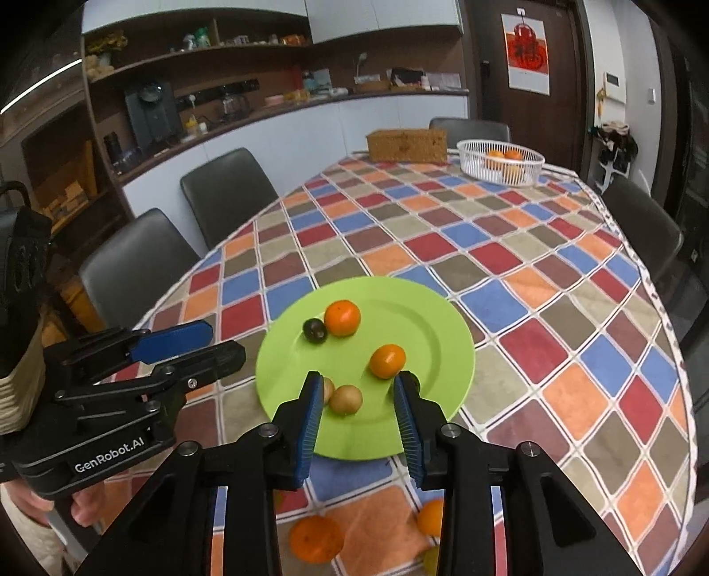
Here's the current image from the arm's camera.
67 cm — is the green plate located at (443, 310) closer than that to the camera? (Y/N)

Y

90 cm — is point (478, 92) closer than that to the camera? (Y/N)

N

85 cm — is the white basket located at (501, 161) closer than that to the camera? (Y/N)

Y

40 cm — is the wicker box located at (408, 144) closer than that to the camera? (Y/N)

N

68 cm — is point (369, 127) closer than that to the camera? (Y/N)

N

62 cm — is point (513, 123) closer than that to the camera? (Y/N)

N

